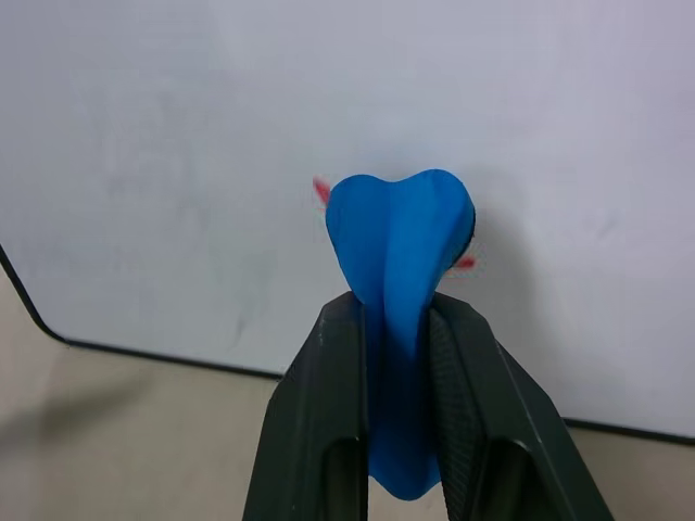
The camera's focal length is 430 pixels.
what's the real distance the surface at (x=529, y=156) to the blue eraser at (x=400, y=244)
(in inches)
1.7 in.
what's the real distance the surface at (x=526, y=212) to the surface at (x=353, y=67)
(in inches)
2.3 in.
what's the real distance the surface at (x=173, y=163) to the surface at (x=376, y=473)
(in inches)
4.0 in.
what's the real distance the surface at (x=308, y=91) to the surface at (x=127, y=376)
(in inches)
5.5 in.
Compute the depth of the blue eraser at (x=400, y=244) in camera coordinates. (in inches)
3.6 in.
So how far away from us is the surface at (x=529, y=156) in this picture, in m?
0.105 m.
